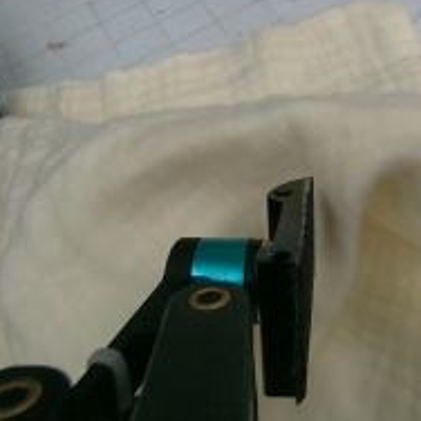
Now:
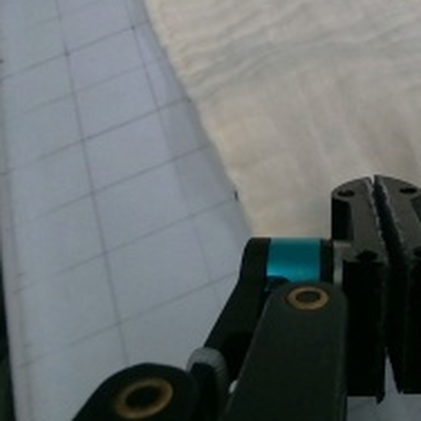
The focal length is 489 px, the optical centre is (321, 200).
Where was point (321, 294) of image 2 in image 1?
on the gripper
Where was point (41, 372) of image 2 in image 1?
out of view
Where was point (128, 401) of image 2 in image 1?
on the gripper
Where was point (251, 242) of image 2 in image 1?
on the gripper
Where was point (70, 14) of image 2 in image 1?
out of view
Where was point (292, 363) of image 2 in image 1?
on the gripper
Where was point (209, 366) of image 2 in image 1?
on the gripper
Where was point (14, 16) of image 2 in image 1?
out of view
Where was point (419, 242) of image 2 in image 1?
on the gripper
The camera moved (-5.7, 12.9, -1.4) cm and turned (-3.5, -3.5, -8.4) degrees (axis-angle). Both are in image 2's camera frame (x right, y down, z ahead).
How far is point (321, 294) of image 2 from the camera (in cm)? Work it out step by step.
In image 1: it moves with the camera, so can't triangulate
Depth ≈ 7.0 cm
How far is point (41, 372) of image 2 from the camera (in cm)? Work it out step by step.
In image 1: out of view, so can't triangulate
Depth ≈ 11.1 cm
